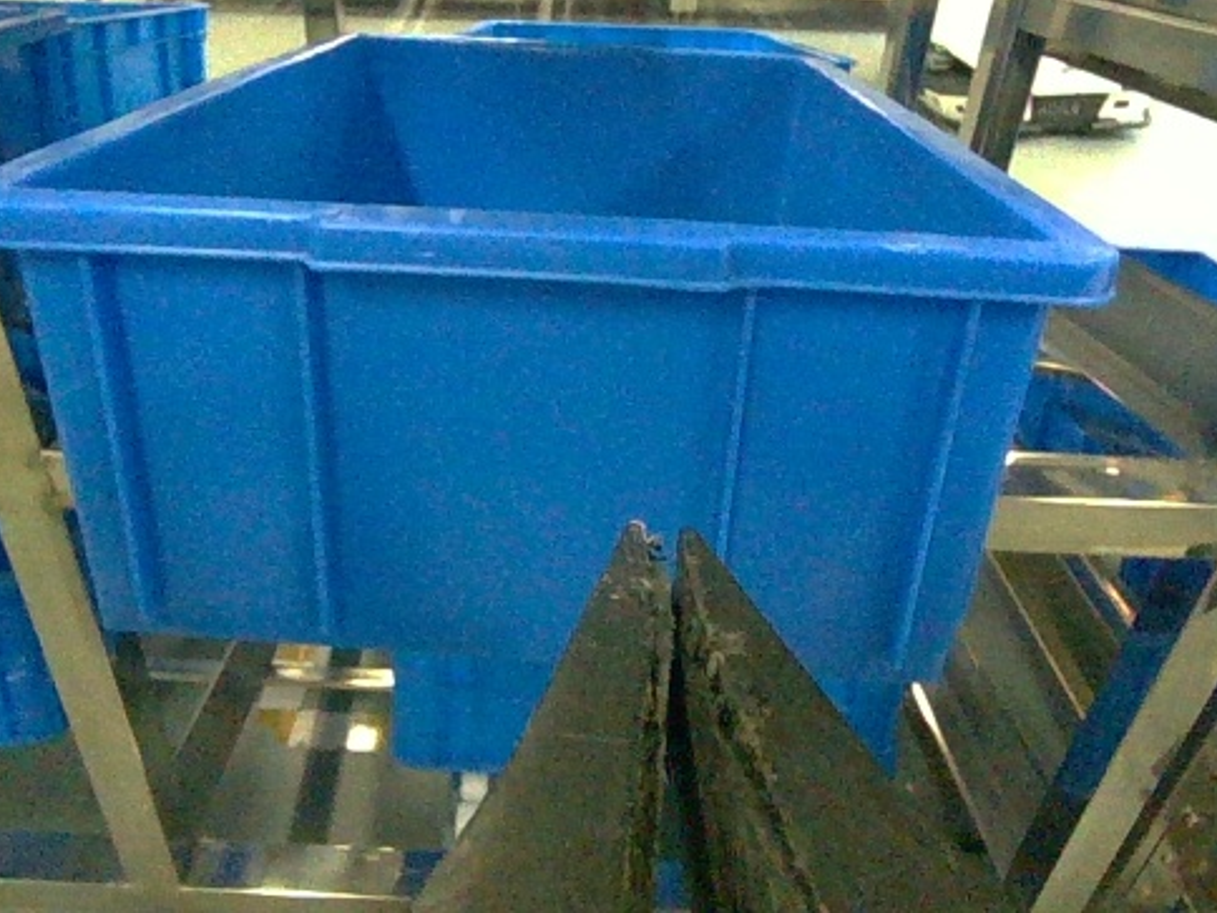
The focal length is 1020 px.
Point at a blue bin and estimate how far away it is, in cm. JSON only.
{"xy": [403, 315], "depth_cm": 30.7}
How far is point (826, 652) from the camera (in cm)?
36.2
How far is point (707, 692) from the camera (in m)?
0.079
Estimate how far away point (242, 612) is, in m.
0.362
